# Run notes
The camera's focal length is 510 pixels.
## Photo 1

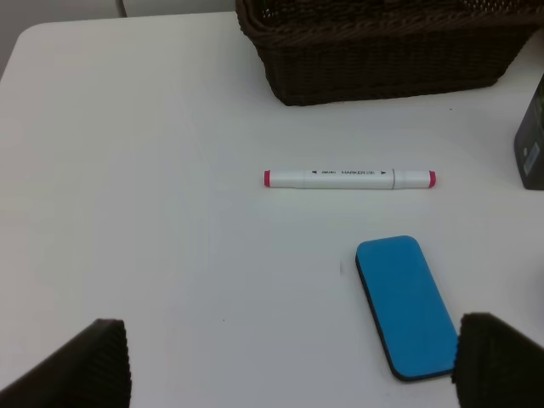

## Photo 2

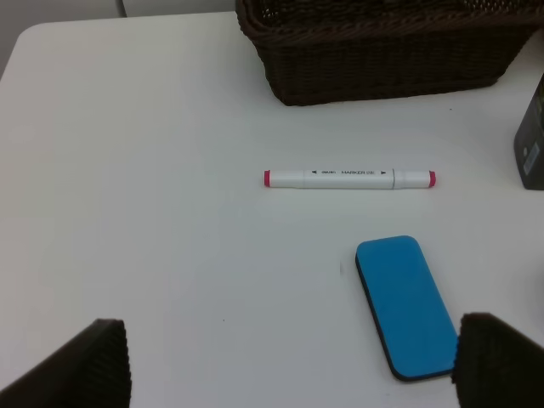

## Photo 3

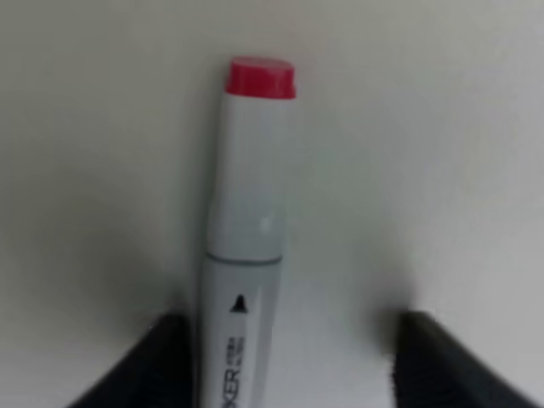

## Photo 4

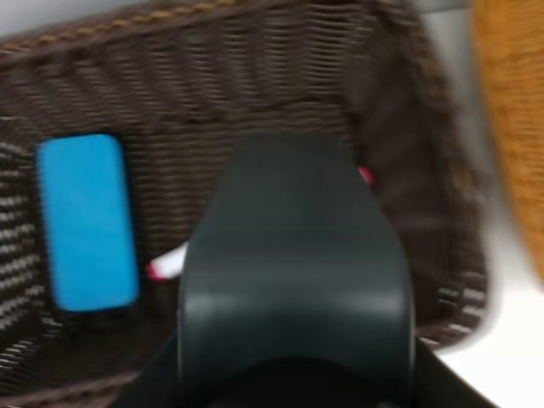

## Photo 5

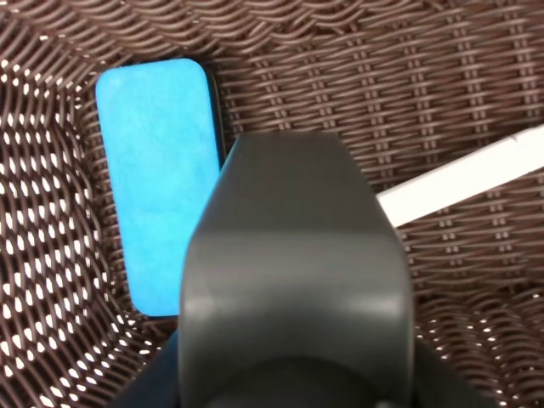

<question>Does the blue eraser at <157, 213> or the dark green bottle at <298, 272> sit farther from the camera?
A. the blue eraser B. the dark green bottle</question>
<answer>A</answer>
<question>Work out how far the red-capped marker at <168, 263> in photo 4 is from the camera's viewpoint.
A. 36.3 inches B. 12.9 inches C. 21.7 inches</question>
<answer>B</answer>
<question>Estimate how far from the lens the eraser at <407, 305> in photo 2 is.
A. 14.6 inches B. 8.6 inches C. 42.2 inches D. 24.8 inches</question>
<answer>A</answer>
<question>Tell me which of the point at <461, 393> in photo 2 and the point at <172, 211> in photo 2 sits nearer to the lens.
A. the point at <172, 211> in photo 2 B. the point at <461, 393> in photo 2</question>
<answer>B</answer>
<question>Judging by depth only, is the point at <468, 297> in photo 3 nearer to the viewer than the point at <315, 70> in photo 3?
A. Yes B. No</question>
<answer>B</answer>
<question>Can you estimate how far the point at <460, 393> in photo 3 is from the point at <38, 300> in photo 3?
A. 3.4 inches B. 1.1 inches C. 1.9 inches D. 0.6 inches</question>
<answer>A</answer>
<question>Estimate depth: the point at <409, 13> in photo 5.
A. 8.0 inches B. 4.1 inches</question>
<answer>A</answer>
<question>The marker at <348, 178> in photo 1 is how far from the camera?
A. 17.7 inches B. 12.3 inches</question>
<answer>A</answer>
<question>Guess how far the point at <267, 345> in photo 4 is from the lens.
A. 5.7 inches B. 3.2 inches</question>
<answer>B</answer>
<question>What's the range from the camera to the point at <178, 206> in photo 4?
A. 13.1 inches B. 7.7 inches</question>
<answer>A</answer>
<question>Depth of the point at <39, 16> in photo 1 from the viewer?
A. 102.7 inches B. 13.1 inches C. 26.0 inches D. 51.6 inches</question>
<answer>C</answer>
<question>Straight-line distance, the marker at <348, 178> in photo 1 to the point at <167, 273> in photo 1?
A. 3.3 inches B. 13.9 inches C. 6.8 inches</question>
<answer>C</answer>
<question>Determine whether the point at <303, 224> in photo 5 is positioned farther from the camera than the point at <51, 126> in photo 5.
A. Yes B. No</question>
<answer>B</answer>
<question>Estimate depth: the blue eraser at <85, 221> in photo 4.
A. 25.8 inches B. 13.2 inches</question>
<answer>B</answer>
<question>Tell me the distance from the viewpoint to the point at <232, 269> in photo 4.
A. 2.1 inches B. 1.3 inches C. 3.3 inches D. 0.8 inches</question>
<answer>C</answer>
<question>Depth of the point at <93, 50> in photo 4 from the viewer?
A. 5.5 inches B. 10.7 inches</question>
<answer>B</answer>
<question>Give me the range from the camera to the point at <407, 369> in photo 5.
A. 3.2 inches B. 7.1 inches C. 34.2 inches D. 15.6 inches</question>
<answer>A</answer>
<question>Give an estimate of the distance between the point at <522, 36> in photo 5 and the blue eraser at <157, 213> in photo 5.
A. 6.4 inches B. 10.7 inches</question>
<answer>A</answer>
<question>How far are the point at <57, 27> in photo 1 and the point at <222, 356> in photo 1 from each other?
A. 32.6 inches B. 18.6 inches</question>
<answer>B</answer>
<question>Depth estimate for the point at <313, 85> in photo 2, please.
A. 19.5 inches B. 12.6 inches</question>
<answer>A</answer>
